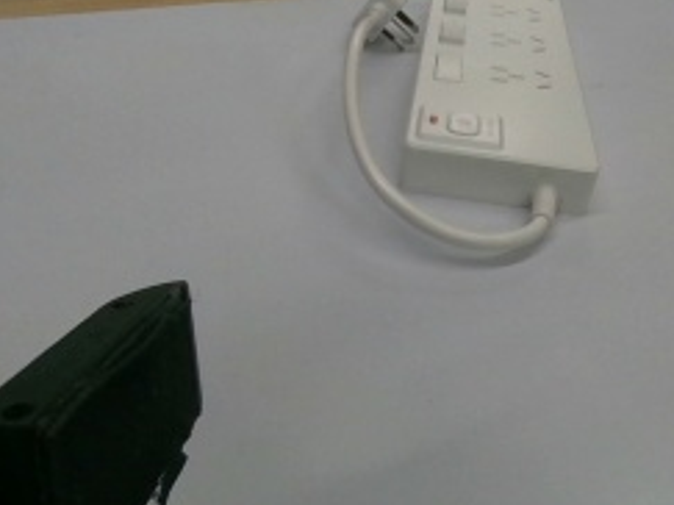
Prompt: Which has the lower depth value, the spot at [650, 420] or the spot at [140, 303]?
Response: The spot at [140, 303].

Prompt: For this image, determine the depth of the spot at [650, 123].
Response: 32.8 centimetres.

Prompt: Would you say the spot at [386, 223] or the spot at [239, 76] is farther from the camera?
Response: The spot at [239, 76].

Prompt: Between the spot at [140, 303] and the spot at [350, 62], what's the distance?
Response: 21.0 centimetres.

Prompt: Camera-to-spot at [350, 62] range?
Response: 27.3 centimetres.

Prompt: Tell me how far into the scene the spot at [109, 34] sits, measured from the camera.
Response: 38.2 centimetres.

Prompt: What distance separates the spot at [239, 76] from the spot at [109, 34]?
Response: 9.5 centimetres.

